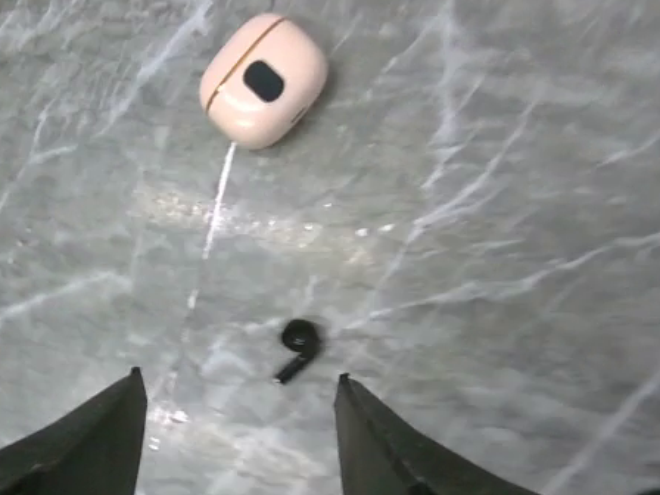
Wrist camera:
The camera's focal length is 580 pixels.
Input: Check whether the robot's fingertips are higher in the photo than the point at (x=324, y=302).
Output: No
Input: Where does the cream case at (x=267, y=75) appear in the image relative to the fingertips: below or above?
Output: Above
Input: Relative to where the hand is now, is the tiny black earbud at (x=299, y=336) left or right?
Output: Right
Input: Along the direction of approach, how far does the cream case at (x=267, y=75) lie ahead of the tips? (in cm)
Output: 14.9 centimetres
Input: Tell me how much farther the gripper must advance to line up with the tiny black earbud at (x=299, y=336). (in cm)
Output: 7.7 centimetres
